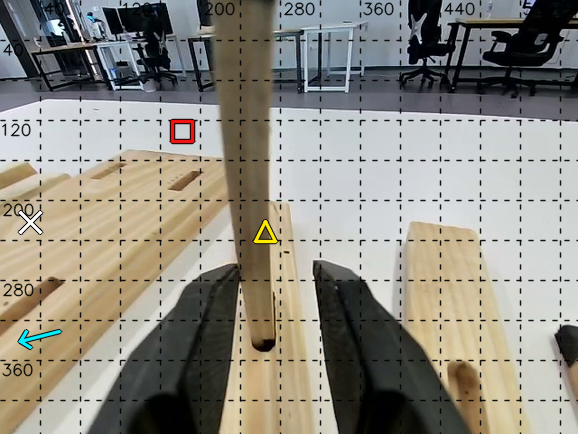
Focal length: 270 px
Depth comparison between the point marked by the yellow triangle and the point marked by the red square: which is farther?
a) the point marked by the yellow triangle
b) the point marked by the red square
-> b)
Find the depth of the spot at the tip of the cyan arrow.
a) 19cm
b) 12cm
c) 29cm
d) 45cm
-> b)
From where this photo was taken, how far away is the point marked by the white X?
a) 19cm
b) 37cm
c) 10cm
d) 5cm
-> a)
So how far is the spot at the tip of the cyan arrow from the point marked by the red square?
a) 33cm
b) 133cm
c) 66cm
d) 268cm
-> a)
